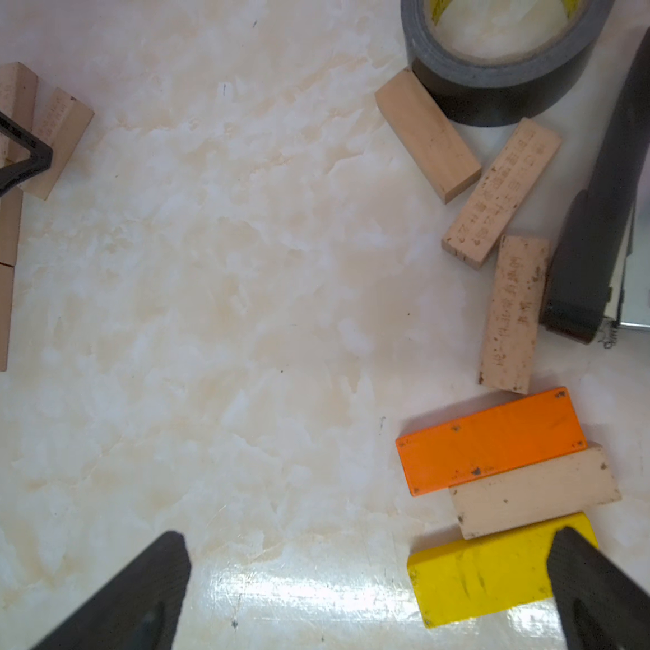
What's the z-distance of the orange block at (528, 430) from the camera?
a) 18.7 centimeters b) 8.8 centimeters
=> a
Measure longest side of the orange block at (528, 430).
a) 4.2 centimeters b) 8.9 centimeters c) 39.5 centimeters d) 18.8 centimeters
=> b
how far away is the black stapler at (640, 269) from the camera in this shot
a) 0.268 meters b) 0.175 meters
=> b
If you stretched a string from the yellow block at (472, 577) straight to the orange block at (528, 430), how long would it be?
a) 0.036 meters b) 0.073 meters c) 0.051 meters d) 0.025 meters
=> b
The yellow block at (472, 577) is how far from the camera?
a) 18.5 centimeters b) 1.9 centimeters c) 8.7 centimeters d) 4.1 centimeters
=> a
